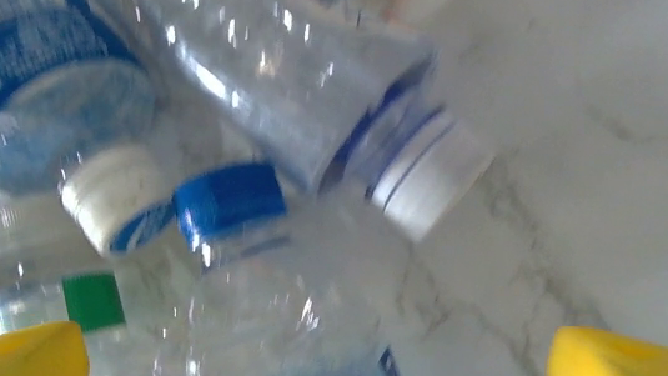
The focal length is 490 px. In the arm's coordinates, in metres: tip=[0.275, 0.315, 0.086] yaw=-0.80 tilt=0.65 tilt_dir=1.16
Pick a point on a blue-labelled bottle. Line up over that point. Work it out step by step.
Blue-labelled bottle: pixel (41, 94)
Spot straight below the gripper: (377, 304)
Offset right in the picture ≈ -0.086 m
Offset up in the picture ≈ 0.062 m
Picture right, in the arm's axes = (cos(yaw), sin(yaw)) = (cos(-0.80), sin(-0.80)) = (0.697, -0.717)
Picture up, in the arm's axes = (-sin(yaw), cos(yaw)) = (0.717, 0.697)
Move = offset right × picture right + offset up × picture up = -0.086 × (0.697, -0.717) + 0.062 × (0.717, 0.697) = (-0.015, 0.105) m
New position = tip + move = (0.275, 0.315) + (-0.015, 0.105) = (0.260, 0.420) m
Length of the move = √((-0.015)² + 0.105²) = 0.106 m
Lined up already (within 0.02 m)? 0.106 ≥ 0.02, so no
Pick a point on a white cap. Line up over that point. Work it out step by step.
White cap: pixel (443, 159)
Spot straight below the gripper: (377, 304)
Offset right in the picture ≈ 0.023 m
Offset up in the picture ≈ 0.040 m
Picture right, in the arm's axes = (cos(yaw), sin(yaw)) = (cos(-0.80), sin(-0.80)) = (0.697, -0.717)
Picture up, in the arm's axes = (-sin(yaw), cos(yaw)) = (0.717, 0.697)
Move = offset right × picture right + offset up × picture up = 0.023 × (0.697, -0.717) + 0.040 × (0.717, 0.697) = (0.045, 0.011) m
New position = tip + move = (0.275, 0.315) + (0.045, 0.011) = (0.320, 0.326) m
Length of the move = √(0.045² + 0.011²) = 0.046 m
Lined up already (within 0.02 m)? 0.046 ≥ 0.02, so no
